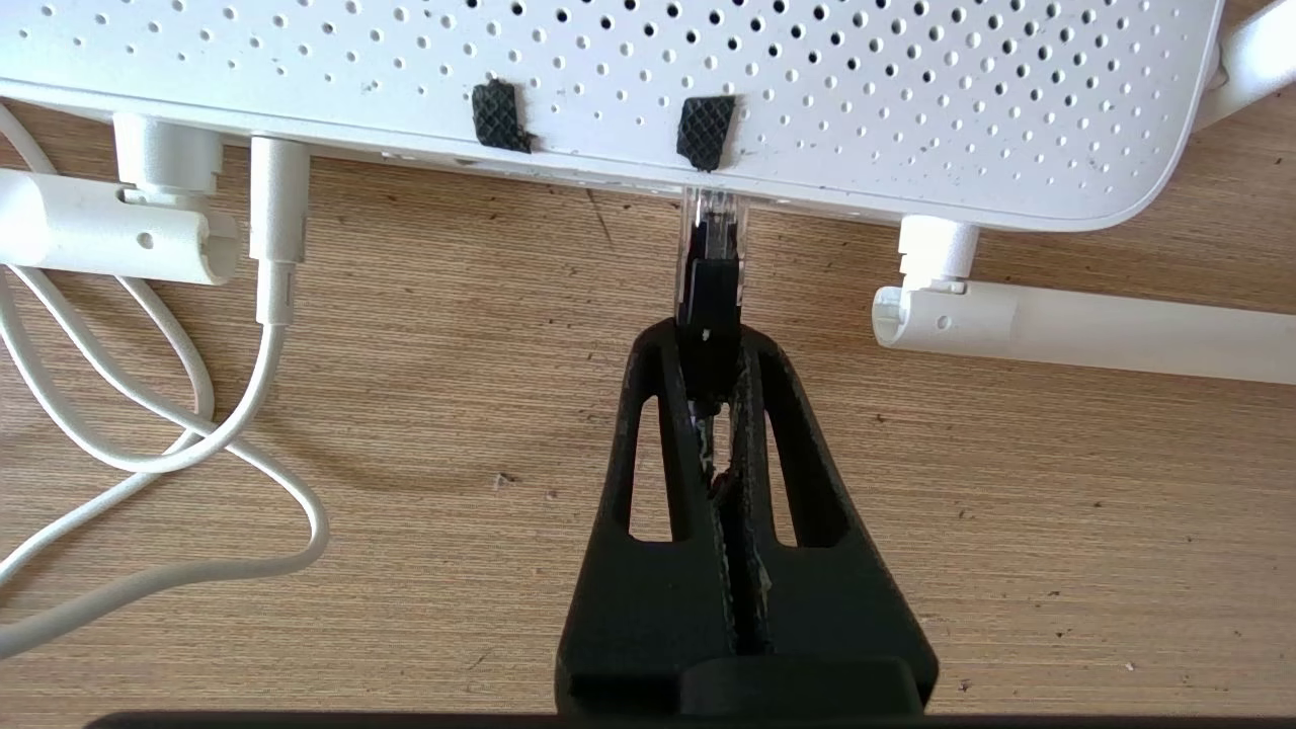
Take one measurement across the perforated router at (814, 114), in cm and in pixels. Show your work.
Physical span ≈ 16.8 cm
Edge pixels: (150, 114), (1193, 114)
Span in the image = 1193 - 150 = 1043 px
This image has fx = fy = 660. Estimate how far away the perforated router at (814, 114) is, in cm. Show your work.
Distance = focal length · physical span / span in the image = 660 · 16.8 / 1043 = 10.6 cm
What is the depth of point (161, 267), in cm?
10.5
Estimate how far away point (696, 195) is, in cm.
11.4
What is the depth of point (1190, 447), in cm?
16.9
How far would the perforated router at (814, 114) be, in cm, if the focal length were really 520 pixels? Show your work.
Distance = focal length · physical span / span in the image = 520 · 16.8 / 1043 = 8.4 cm
